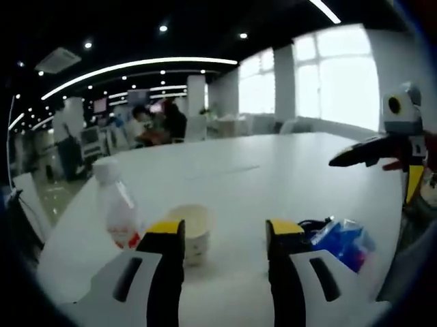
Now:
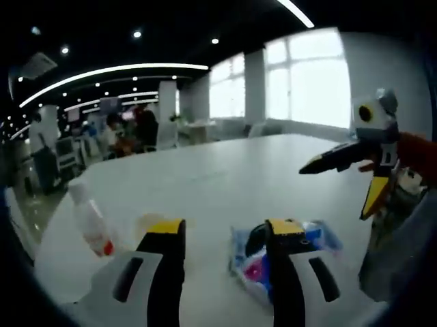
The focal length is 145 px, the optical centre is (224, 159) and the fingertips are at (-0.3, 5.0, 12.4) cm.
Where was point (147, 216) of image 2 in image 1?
[180, 207]
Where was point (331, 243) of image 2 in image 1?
[366, 244]
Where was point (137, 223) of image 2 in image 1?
[168, 215]
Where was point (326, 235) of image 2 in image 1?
[364, 235]
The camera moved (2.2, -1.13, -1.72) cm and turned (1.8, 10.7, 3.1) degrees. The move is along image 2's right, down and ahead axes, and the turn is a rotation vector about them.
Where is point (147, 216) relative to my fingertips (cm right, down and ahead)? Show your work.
Same point in image 1: (180, 207)
Lens distortion: too large to triangulate
Estimated depth ≈ 20.7 cm
Right of the camera ≈ -12.9 cm
Down from the camera ≈ 9.5 cm
From the fingertips = (right, down, depth) - fingertips = (-12.9, 9.5, 20.7) - (-0.3, 5.0, 12.4) = (-12.6, 4.5, 8.3) cm
Between the fingers? no
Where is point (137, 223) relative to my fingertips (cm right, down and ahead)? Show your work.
Same point in image 1: (168, 215)
Lens distortion: too large to triangulate
Estimated depth ≈ 18.9 cm
Right of the camera ≈ -14.2 cm
Down from the camera ≈ 10.4 cm
From the fingertips = (right, down, depth) - fingertips = (-14.2, 10.4, 18.9) - (-0.3, 5.0, 12.4) = (-13.9, 5.4, 6.5) cm
Between the fingers? no
